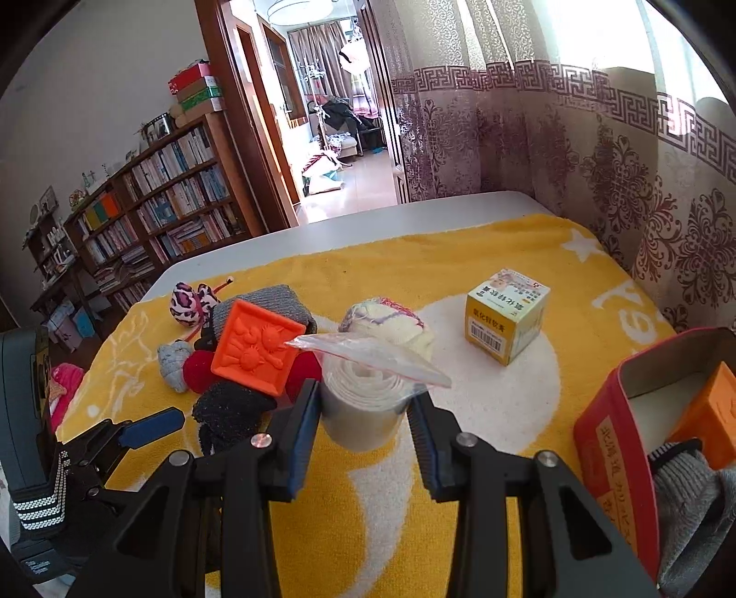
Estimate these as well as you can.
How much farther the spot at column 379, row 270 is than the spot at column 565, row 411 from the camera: 17.4 cm.
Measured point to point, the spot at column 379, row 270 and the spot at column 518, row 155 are 35.4 cm apart.
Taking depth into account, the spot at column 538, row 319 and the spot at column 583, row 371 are 5.6 cm apart.
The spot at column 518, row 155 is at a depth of 38.7 cm.
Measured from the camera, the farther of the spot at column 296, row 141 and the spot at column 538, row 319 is the spot at column 296, row 141.
